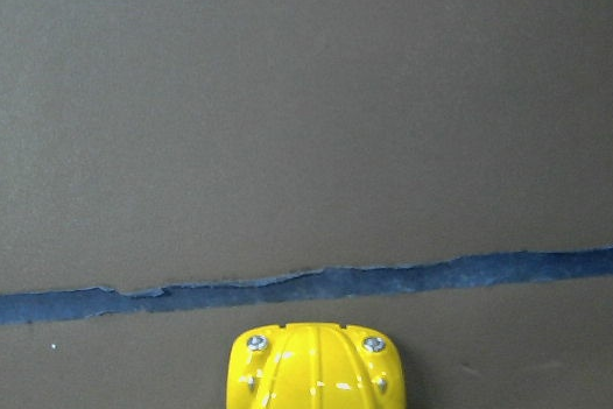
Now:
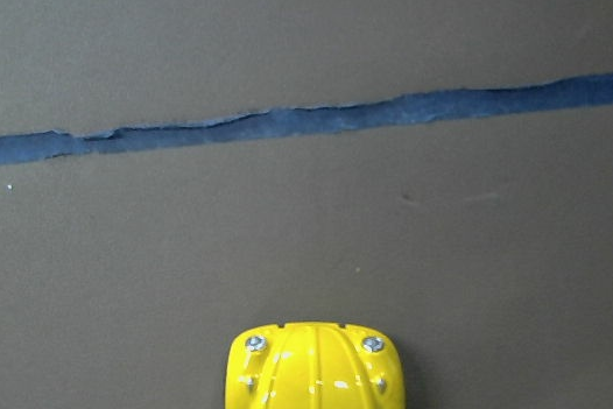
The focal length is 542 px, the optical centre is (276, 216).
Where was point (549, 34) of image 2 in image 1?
[611, 194]
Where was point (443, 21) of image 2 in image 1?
[502, 179]
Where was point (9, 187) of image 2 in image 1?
[53, 345]
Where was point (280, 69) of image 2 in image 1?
[334, 226]
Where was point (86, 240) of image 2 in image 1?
[134, 405]
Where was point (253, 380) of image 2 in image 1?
moved
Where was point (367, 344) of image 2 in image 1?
moved
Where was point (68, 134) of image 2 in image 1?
[114, 291]
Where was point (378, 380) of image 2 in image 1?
moved
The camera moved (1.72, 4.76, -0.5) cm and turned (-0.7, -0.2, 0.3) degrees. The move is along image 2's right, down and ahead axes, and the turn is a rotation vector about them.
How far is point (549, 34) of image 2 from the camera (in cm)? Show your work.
In image 1: (611, 194)
Lens distortion: small
With the camera's turn undone = (611, 194) rotated by (0.7, 0.2, -0.3) degrees = (614, 186)
Shift in y = 186 - 34 = 152 px
Pixels from centre = 186 - 216 = -30 px
Depth = (focal length * move down - pixels from centre * move ahead) / shift = (542 * 4.76 - (-30) * (-0.5)) / 152 = (2579.92 - 15) / 152 = 2564.92 / 152 = 16.9 cm
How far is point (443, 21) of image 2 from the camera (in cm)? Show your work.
In image 1: (502, 179)
Lens distortion: small
With the camera's turn undone = (502, 179) rotated by (0.7, 0.2, -0.3) degrees = (504, 171)
Shift in y = 171 - 21 = 150 px
Pixels from centre = 171 - 216 = -45 px
Depth = (focal length * move down - pixels from centre * move ahead) / shift = (542 * 4.76 - (-45) * (-0.5)) / 150 = (2579.92 - 22.5) / 150 = 2557.42 / 150 = 17.0 cm
